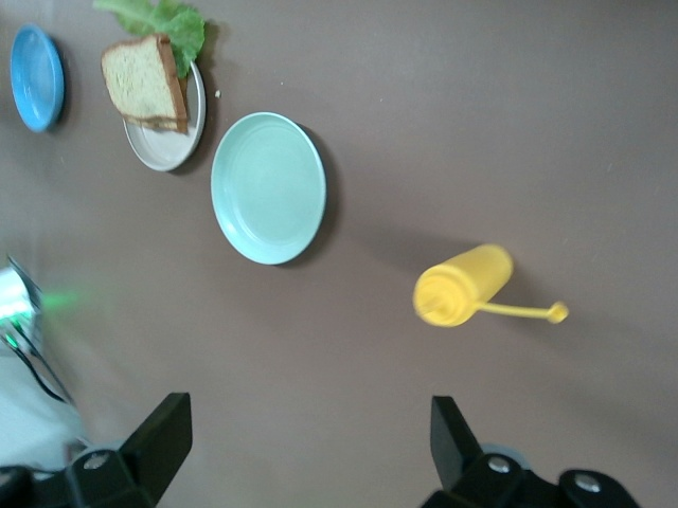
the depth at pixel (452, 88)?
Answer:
41.6 centimetres
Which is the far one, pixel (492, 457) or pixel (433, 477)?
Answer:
Pixel (433, 477)
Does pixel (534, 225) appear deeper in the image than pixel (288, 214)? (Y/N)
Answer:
N
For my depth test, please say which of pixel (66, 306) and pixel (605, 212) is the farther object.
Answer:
Pixel (66, 306)
